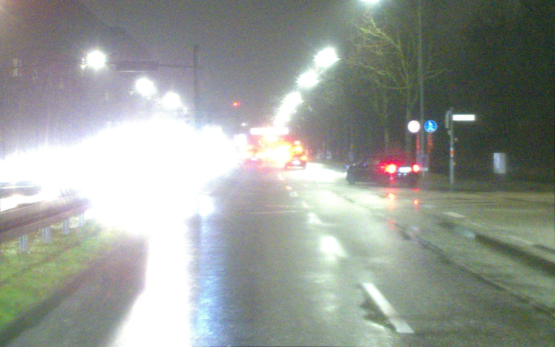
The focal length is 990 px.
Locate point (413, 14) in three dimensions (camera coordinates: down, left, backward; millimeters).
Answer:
(-8736, -7772, -55894)

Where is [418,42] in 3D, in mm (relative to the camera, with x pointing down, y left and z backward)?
(-7425, -8419, -58123)

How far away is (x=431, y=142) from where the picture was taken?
52.8m

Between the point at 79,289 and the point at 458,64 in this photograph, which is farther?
the point at 458,64

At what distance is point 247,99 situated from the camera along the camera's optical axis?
42.3m

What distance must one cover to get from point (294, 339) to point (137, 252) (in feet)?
23.1

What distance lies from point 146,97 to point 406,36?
2158cm

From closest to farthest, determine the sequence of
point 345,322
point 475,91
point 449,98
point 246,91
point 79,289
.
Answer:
point 345,322
point 79,289
point 246,91
point 475,91
point 449,98

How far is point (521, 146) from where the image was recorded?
6293 cm

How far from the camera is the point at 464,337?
8.41 m

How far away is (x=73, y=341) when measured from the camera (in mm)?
8135

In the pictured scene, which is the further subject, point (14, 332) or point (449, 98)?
point (449, 98)

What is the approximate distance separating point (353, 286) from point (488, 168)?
51751mm

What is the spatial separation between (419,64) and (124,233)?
4402 cm

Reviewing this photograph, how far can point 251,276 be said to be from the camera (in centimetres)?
1241

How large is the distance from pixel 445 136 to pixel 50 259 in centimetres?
4262

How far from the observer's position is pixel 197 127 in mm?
42150

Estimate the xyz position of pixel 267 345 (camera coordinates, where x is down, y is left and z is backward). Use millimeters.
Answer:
(1415, 64, -8016)

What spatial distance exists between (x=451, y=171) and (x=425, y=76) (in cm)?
736

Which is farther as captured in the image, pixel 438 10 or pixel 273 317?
pixel 438 10

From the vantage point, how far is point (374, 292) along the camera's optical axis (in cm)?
1091

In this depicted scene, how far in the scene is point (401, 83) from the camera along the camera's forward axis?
52831 mm

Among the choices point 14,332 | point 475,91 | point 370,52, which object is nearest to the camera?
point 14,332
